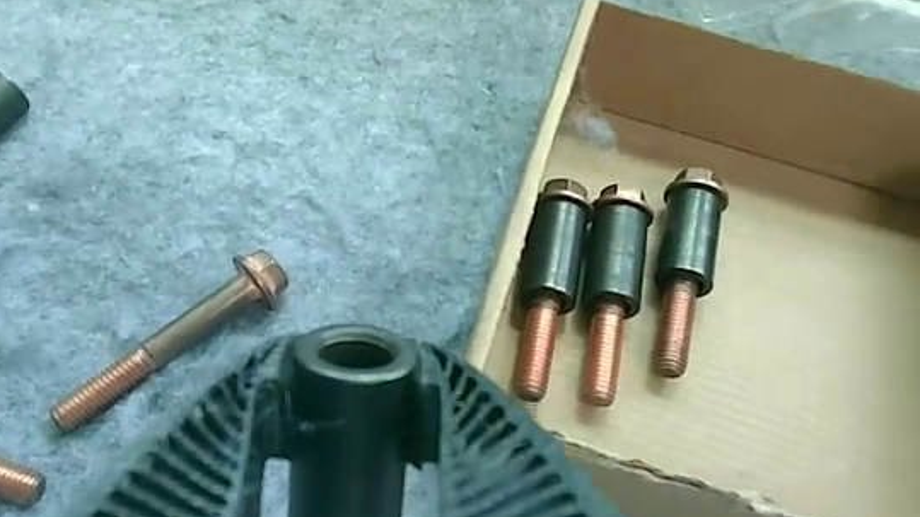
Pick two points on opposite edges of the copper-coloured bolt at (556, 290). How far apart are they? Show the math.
Real size ≈ 1.7 cm
Opposite edges: (519, 285), (576, 293)
Size in pixels = √((576 - 519)² + (293 - 285)²) = 58 px
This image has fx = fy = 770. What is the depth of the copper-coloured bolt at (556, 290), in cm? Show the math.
Depth = focal length · real size / size in pixels = 770 · 1.7 / 58 = 22.6 cm
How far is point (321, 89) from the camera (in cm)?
29.1
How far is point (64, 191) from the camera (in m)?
0.254
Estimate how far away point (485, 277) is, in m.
0.251
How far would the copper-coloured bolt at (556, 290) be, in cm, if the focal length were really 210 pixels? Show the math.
Depth = focal length · real size / size in pixels = 210 · 1.7 / 58 = 6.2 cm
